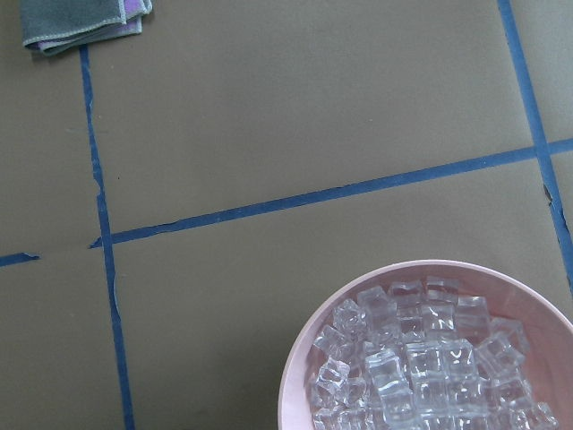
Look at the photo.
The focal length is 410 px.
From the lens, the spot at pixel 190,94 is about 407 mm away.
The depth of the spot at pixel 203,236 is 392 mm.
The picture puts the spot at pixel 409,146 at a depth of 371 mm.
The Euclidean distance from the spot at pixel 190,94 to the spot at pixel 235,92 measures 45 mm.
The spot at pixel 203,236 and the spot at pixel 409,146 sit about 207 mm from each other.
Relative to the camera, the spot at pixel 357,221 sits at a depth of 372 mm.
The depth at the spot at pixel 219,136 is 399 mm.
